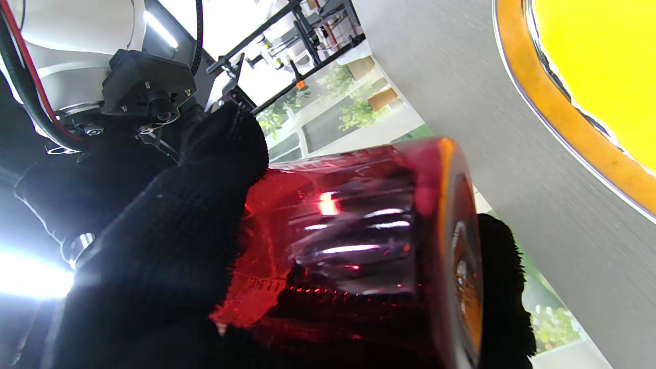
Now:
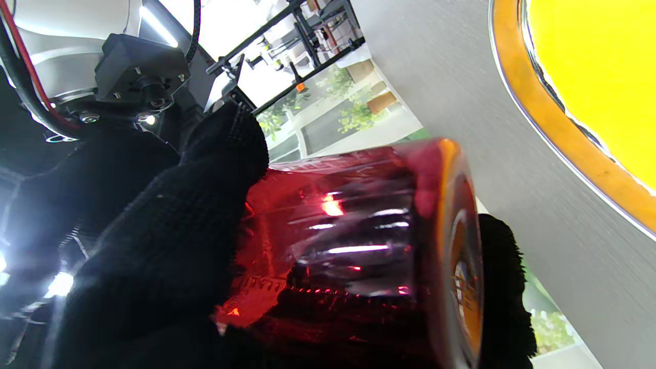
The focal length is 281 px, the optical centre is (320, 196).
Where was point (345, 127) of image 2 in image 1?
[346, 125]
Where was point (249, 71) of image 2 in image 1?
[249, 70]
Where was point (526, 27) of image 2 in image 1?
[530, 16]
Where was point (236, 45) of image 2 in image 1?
[236, 44]
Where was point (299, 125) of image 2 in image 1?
[300, 123]
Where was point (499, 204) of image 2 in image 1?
[503, 199]
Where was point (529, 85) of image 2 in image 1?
[535, 76]
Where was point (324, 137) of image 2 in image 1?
[325, 134]
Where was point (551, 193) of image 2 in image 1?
[557, 186]
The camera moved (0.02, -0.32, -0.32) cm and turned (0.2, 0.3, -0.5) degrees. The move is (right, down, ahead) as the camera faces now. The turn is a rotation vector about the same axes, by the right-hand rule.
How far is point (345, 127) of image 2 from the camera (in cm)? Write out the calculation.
Same point in image 1: (346, 125)
Lens distortion: small
With the camera's turn undone = (346, 125) rotated by (-0.2, -0.3, 0.5) degrees = (345, 126)
Parallax in y = 126 - 127 = -1 px, too small to triangulate
Depth ≈ 82.7 cm
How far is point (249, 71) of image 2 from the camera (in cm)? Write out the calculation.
Same point in image 1: (249, 70)
Lens distortion: small
With the camera's turn undone = (249, 70) rotated by (-0.2, -0.3, 0.5) degrees = (249, 70)
Parallax in y = 70 - 71 = -1 px, too small to triangulate
Depth ≈ 194.8 cm
